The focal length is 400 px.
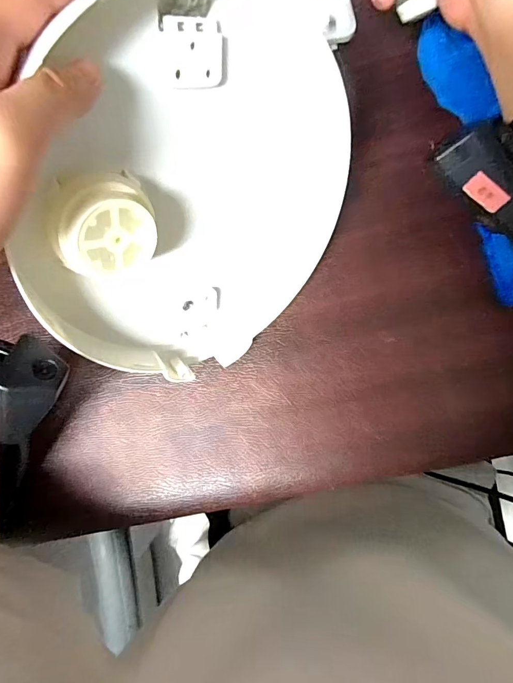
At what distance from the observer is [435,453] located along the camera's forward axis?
11.92 inches

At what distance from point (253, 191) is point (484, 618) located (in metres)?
0.280

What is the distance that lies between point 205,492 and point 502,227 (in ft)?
0.889

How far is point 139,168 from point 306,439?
217mm

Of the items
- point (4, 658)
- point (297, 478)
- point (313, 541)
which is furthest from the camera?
point (313, 541)

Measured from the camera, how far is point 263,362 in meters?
0.315

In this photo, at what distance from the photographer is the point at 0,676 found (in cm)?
20.7

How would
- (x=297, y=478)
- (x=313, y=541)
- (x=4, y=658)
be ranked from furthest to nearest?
(x=313, y=541)
(x=297, y=478)
(x=4, y=658)

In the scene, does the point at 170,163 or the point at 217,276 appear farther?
the point at 217,276

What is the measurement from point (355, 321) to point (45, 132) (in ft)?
0.781

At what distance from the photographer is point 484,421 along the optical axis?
0.296m

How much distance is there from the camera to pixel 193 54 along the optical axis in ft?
0.620

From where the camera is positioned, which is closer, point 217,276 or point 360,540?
point 217,276

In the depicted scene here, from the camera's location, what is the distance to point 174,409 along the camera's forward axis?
318 mm

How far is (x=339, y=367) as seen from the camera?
0.312 meters

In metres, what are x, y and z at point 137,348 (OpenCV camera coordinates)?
(-0.081, 0.005, 0.270)

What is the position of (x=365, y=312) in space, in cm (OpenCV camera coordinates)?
(8.3, -2.2, 31.4)

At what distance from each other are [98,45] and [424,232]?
0.804ft

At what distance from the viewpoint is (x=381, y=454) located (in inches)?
12.05

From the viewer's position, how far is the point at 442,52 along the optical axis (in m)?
0.282

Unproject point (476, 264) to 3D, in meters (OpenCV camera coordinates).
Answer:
(0.158, -0.056, 0.302)

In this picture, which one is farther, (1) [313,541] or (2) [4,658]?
(1) [313,541]

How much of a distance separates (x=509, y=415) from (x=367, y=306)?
121mm
